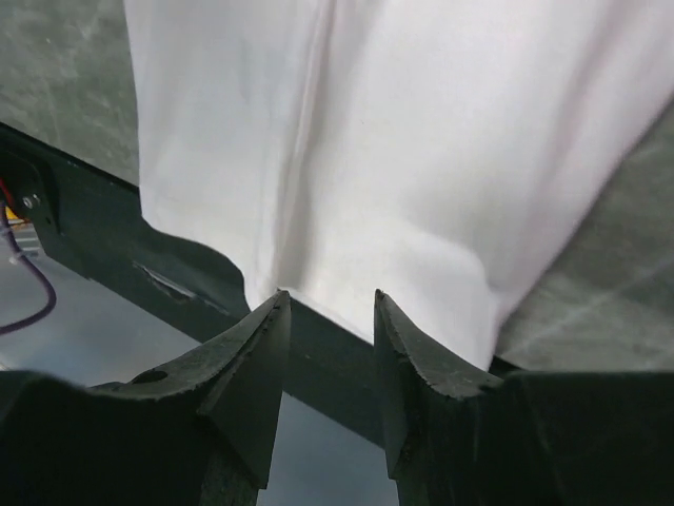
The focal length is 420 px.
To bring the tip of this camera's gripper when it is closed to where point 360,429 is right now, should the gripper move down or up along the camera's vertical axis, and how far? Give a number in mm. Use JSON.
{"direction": "down", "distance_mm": 107}

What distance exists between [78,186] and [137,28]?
0.514ft

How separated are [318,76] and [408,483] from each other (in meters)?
0.160

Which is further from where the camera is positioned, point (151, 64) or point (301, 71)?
point (151, 64)

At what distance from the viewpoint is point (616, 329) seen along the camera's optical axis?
6.75 inches

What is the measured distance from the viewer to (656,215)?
14.4cm

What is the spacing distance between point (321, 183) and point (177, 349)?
239 millimetres

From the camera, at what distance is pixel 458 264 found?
0.193 metres

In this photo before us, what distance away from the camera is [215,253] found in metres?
0.276

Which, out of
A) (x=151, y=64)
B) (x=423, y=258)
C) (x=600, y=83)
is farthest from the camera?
(x=151, y=64)

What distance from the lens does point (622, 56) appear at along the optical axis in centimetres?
12.8

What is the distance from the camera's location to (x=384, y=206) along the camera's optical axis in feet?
0.646

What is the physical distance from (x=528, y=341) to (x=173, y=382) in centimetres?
17.1

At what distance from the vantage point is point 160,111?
9.44 inches

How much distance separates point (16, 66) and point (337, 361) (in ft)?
0.995

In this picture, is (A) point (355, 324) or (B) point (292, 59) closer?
(B) point (292, 59)

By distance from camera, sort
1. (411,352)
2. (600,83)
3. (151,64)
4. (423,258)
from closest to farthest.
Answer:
(411,352)
(600,83)
(423,258)
(151,64)

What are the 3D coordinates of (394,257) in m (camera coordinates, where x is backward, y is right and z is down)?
(-0.209, 0.025, 0.003)

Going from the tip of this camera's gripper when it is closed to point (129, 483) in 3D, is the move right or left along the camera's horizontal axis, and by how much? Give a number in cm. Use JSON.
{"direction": "left", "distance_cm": 2.0}

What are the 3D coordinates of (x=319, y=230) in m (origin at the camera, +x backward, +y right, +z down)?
(-0.224, -0.014, -0.011)

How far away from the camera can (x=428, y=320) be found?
218mm

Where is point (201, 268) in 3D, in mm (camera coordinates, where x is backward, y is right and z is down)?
(-289, -100, 12)

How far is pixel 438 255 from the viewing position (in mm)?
196

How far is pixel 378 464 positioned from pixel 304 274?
6.47 inches

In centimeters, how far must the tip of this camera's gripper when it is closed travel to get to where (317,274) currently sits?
9.0

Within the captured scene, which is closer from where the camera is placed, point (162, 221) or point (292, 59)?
point (292, 59)

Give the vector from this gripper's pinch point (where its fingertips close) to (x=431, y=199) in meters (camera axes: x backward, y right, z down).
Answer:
(-0.034, 0.043, -0.041)
